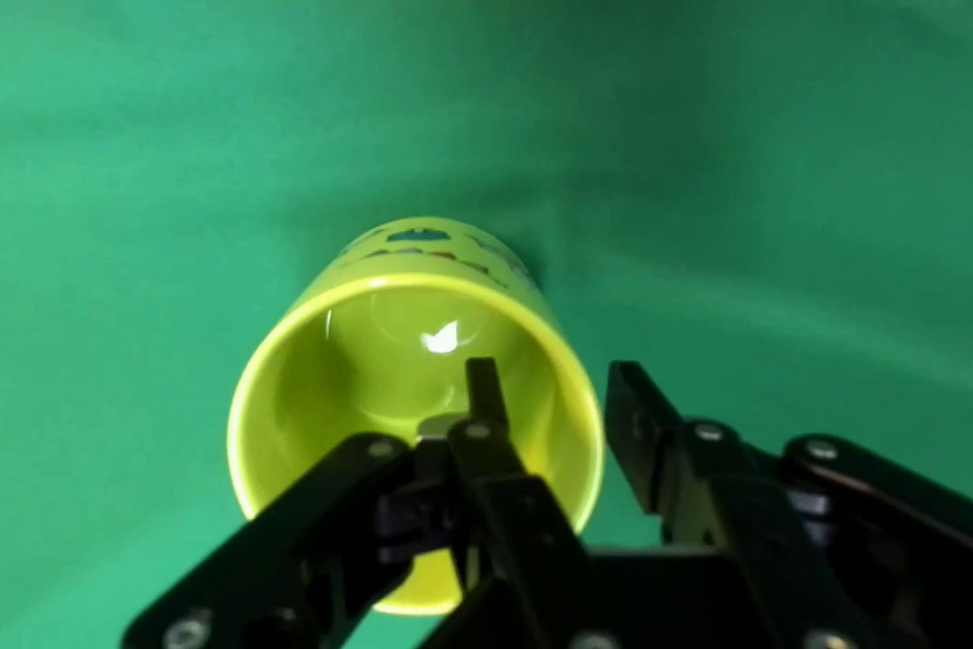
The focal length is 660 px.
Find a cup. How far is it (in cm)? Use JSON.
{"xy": [417, 352], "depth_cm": 23.9}
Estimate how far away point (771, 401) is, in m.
0.243
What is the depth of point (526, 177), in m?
0.222
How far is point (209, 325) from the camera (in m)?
0.238
